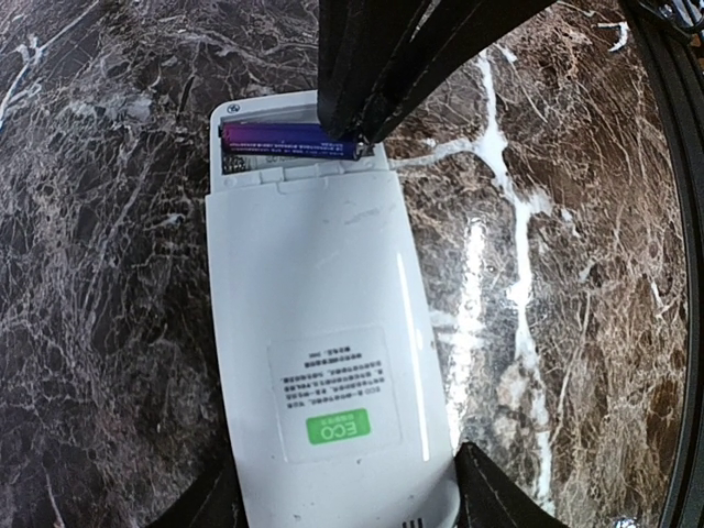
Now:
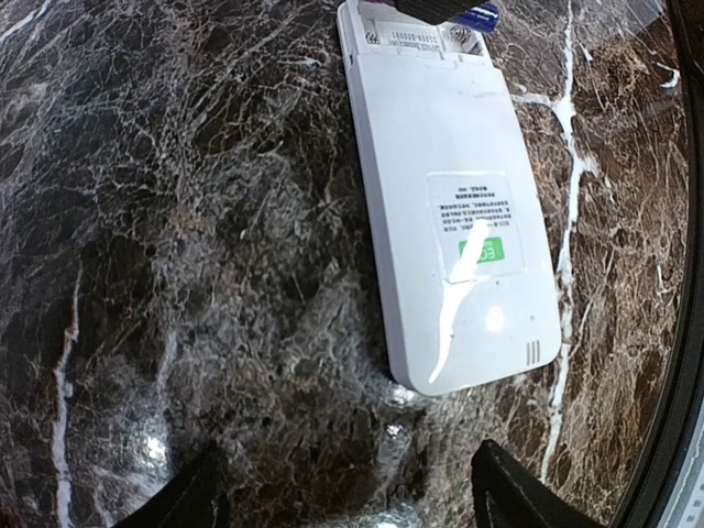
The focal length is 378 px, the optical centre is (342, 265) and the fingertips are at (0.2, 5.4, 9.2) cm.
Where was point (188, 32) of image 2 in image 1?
[60, 220]
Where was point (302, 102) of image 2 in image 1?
[175, 272]
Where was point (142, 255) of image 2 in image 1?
[87, 459]
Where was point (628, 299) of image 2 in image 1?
[619, 344]
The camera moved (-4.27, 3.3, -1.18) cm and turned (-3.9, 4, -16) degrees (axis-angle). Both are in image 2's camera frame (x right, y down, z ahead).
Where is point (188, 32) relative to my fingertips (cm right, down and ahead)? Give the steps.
Same point in image 1: (60, 220)
Lens distortion: too large to triangulate
Depth ≈ 11.0 cm
Right of the camera ≈ -5.5 cm
Down from the camera ≈ -8.4 cm
Offset = (right, down, depth) - fingertips = (-5.5, -8.4, 11.0) - (0.2, 5.4, 9.2) = (-5.7, -13.8, 1.8) cm
If I closed now, would that point be between the fingertips? no
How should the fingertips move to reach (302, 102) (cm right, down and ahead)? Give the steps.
Same point in image 1: (175, 272)
Lens distortion: small
With the camera's turn undone = (175, 272) rotated by (3.9, -4, 16) degrees = (150, 194)
Shift in x = 150 - 302 = -152 px
Pixels from centre = 150 - 342 = -192 px
Depth = (focal length * move right - pixels from centre * move ahead) / shift = (378 * (-4.27) - (-192) * (-1.18)) / (-152) = (-1614.06 - 226.56) / (-152) = -1840.62 / (-152) = 12.1 cm
Right of the camera ≈ -1.4 cm
Down from the camera ≈ -5.6 cm
Offset = (right, down, depth) - fingertips = (-1.4, -5.6, 12.1) - (0.2, 5.4, 9.2) = (-1.6, -11.0, 2.9) cm
If I closed now, would that point be between the fingertips? no
